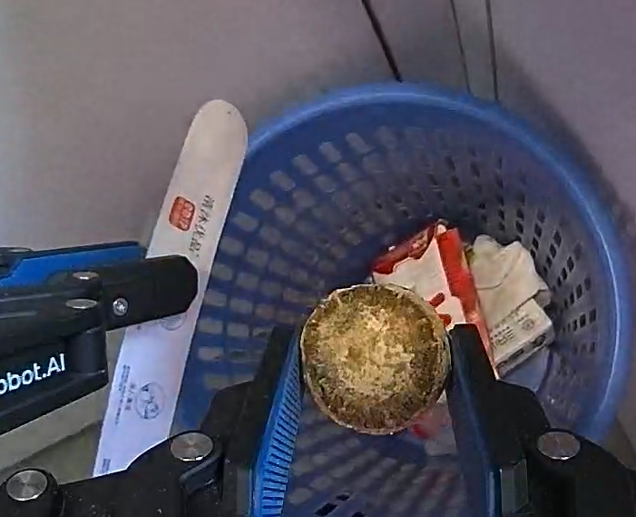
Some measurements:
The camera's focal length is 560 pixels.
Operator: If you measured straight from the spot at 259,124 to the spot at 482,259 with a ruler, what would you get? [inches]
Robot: 7.7 in.
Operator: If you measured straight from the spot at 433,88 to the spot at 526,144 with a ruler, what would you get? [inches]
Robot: 2.3 in.
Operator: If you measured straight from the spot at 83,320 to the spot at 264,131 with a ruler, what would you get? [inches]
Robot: 7.9 in.
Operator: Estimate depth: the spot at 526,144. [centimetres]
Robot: 25.8 cm.
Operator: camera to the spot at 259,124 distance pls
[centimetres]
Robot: 34.2 cm.
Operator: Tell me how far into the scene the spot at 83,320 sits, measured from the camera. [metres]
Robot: 0.119 m.
